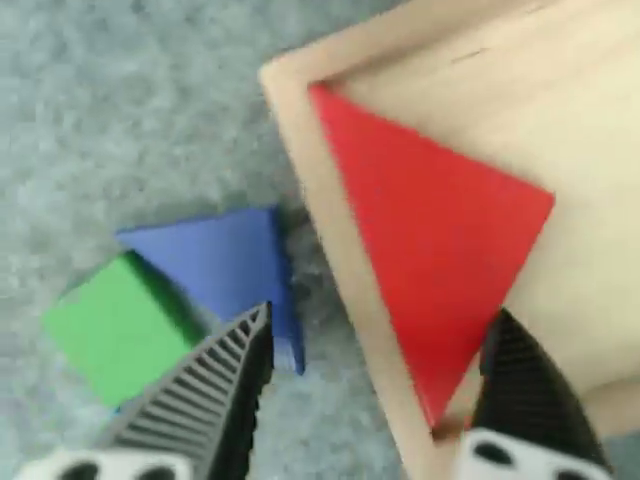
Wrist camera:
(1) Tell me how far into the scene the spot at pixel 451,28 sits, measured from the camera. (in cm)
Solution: 11.2 cm.
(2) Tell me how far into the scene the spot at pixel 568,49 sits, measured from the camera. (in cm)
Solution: 11.5 cm.
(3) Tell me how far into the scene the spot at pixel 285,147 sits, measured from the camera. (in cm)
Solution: 12.9 cm.
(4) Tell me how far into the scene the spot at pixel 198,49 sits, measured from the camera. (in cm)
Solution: 12.9 cm.
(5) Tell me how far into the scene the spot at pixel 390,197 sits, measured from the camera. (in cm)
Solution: 11.4 cm.
